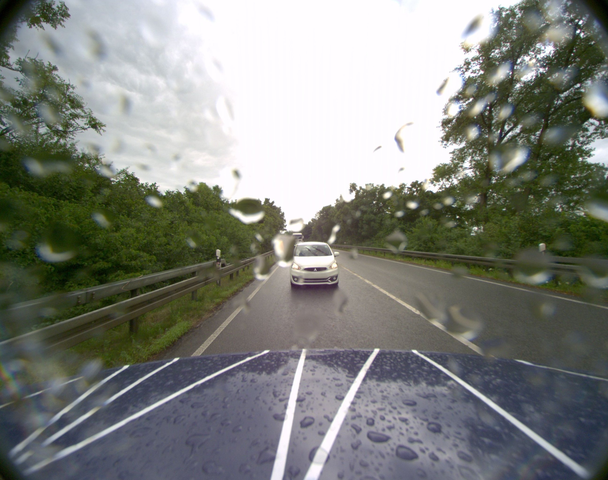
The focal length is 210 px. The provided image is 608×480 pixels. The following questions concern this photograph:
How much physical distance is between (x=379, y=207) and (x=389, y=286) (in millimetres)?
30301

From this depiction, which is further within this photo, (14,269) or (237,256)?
(237,256)

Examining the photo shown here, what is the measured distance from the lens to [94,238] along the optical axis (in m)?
4.40

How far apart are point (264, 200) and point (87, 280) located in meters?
44.8

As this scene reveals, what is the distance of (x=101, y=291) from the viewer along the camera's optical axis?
4729 millimetres

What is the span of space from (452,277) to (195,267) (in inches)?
403

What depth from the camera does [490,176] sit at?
21.0m

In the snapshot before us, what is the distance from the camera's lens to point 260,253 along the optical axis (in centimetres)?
2193

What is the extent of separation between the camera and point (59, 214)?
5076 millimetres

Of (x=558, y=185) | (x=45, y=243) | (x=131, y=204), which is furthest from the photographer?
(x=558, y=185)

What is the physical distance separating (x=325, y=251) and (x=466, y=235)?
34.2ft

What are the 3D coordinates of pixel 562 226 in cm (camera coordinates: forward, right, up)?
(828, 998, 61)

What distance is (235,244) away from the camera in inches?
500

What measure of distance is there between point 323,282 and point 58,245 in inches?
259

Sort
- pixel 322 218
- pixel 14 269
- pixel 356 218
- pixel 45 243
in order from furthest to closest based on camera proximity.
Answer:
pixel 322 218 → pixel 356 218 → pixel 45 243 → pixel 14 269

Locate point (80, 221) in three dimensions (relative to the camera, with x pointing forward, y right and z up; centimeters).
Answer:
(458, -481, 44)

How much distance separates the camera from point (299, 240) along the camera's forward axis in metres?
52.1

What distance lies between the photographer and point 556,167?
19.6 metres

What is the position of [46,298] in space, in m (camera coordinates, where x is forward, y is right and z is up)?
(3.84, -4.66, -1.01)

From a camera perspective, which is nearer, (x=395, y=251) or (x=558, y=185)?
(x=395, y=251)

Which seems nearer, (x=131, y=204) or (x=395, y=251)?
(x=131, y=204)

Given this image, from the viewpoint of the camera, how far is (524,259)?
8.87 m

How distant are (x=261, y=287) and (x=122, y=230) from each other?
4.43 m
